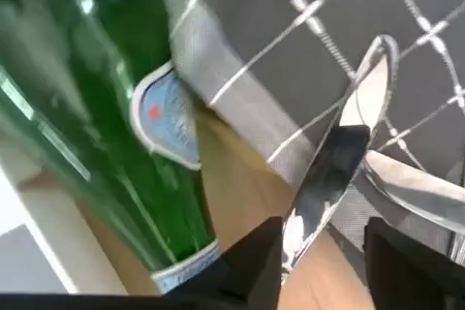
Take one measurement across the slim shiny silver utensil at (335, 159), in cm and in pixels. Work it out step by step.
Real size ≈ 1.8 cm
Opposite edges: (318, 151), (356, 170)
Apparent size = √((356 − 318)² + (170 − 151)²) = 42 px
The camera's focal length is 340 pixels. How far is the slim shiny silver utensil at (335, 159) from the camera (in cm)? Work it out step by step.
Depth = focal length × real size / apparent size = 340 × 1.8 / 42 = 14.6 cm
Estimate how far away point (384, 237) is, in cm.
8.5
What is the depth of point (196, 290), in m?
0.061
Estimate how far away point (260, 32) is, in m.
0.123
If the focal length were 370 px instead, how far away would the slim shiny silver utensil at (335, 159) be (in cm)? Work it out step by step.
Depth = focal length × real size / apparent size = 370 × 1.8 / 42 = 15.9 cm
